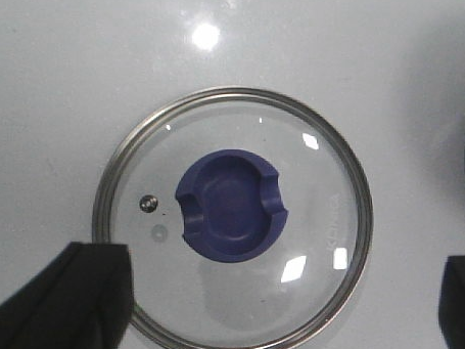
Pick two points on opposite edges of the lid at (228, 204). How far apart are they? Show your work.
True size: about 17.1 cm
Endpoints: (179, 100), (294, 346)
Size in pixels = sqrt((294 - 179)^2 + (346 - 100)^2) = 272 px
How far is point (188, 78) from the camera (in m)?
0.344
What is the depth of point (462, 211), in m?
0.336
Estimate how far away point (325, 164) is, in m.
0.336
